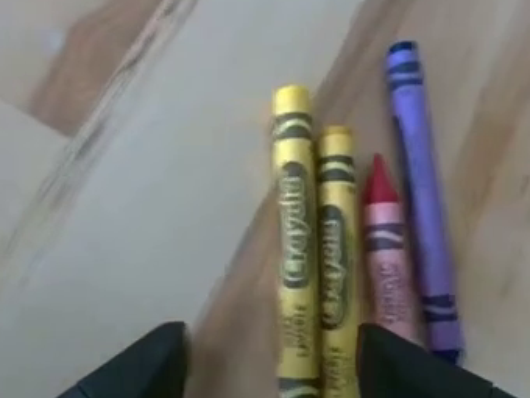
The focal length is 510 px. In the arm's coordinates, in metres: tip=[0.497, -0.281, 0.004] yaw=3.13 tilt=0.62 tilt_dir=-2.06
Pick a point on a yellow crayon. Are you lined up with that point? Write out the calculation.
Yellow crayon: at (298, 381)
Going straight down, the gripper lands at: (274, 349)
Error right in the picture ~ 0.005 m
Error up in the picture ~ -0.007 m
Picture right, in the arm's axes = (cos(yaw), sin(yaw)) = (cos(3.13), sin(3.13)) = (-1.000, 0.012)
Picture up, in the arm's axes = (-sin(yaw), cos(yaw)) = (-0.012, -1.000)
Move = error right * picture right + error up * picture up = 0.005 * (-1.000, 0.012) + (-0.007) * (-0.012, -1.000) = (-0.005, 0.007) m
Goal = tip + move = (0.497, -0.281) + (-0.005, 0.007) = (0.492, -0.274) m
Distance to move = sqrt((-0.005)**2 + 0.007**2) = 0.009 m
Lined up (within 0.02 m)? 0.009 < 0.02, so yes
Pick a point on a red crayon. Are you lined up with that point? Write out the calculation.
Red crayon: at (388, 262)
Going straight down, the gripper lands at: (274, 349)
Error right in the picture ~ 0.029 m
Error up in the picture ~ 0.020 m
Picture right, in the arm's axes = (cos(yaw), sin(yaw)) = (cos(3.13), sin(3.13)) = (-1.000, 0.012)
Picture up, in the arm's axes = (-sin(yaw), cos(yaw)) = (-0.012, -1.000)
Move = error right * picture right + error up * picture up = 0.029 * (-1.000, 0.012) + 0.020 * (-0.012, -1.000) = (-0.029, -0.020) m
Goal = tip + move = (0.497, -0.281) + (-0.029, -0.020) = (0.468, -0.301) m
Distance to move = sqrt((-0.029)**2 + (-0.020)**2) = 0.035 m
Lined up (within 0.02 m)? 0.035 >= 0.02, so no
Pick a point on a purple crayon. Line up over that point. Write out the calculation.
Purple crayon: at (406, 85)
Going straight down, the gripper lands at: (274, 349)
Error right in the picture ~ 0.037 m
Error up in the picture ~ 0.067 m
Picture right, in the arm's axes = (cos(yaw), sin(yaw)) = (cos(3.13), sin(3.13)) = (-1.000, 0.012)
Picture up, in the arm's axes = (-sin(yaw), cos(yaw)) = (-0.012, -1.000)
Move = error right * picture right + error up * picture up = 0.037 * (-1.000, 0.012) + 0.067 * (-0.012, -1.000) = (-0.038, -0.067) m
Goal = tip + move = (0.497, -0.281) + (-0.038, -0.067) = (0.459, -0.348) m
Distance to move = sqrt((-0.038)**2 + (-0.067)**2) = 0.077 m
Lined up already (within 0.02 m)? 0.077 >= 0.02, so no
